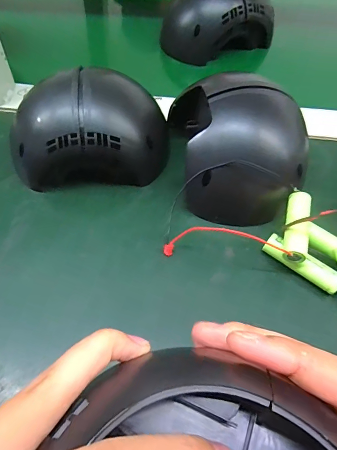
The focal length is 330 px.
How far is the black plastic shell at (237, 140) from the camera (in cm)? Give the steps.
Opposite edges: (237, 71), (237, 227)
True size ~ 11.8 cm
Size in the image = 227 - 71 = 156 px
Depth = focal length * true size / size in the image = 330 * 11.8 / 156 = 25.0 cm
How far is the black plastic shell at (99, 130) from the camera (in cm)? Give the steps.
Opposite edges: (9, 131), (169, 132)
True size ~ 12.5 cm
Size in the image = sqrt((169 - 9)**2 + (132 - 131)**2) = 160 px
Depth = focal length * true size / size in the image = 330 * 12.5 / 160 = 25.8 cm
